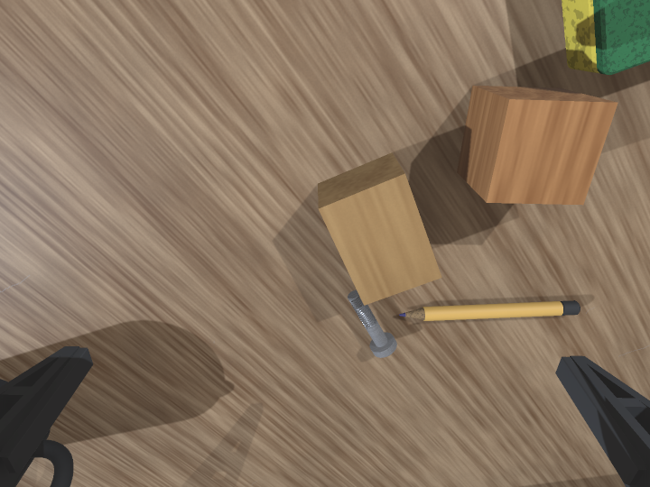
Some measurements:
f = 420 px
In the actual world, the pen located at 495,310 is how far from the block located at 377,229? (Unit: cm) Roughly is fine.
10
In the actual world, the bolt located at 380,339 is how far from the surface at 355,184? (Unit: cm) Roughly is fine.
10
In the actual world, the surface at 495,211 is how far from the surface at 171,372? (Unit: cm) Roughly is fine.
21
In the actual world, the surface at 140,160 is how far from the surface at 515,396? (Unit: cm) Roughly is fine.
27
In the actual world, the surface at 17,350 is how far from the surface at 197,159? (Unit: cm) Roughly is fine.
17
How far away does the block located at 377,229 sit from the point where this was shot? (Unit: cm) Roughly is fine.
18
